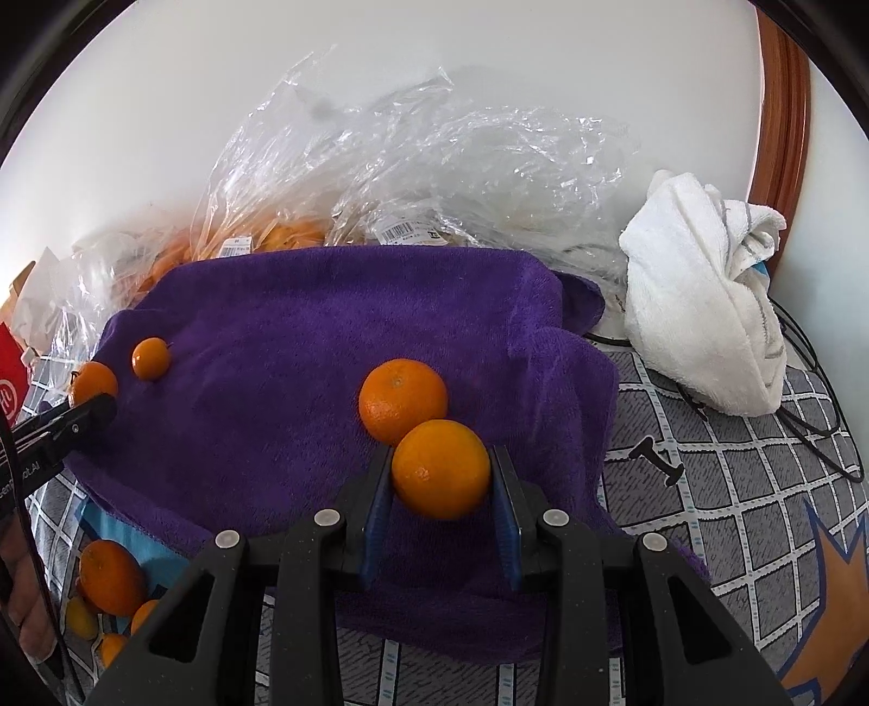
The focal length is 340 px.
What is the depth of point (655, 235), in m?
0.183
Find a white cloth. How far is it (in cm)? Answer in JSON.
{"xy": [701, 322], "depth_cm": 13.8}
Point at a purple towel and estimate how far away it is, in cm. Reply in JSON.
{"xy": [249, 437], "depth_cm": 15.3}
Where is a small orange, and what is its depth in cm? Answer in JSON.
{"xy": [441, 471], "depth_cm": 9.8}
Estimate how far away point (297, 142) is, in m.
0.252
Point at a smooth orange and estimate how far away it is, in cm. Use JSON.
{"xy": [152, 359], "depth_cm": 17.0}
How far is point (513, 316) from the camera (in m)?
0.191
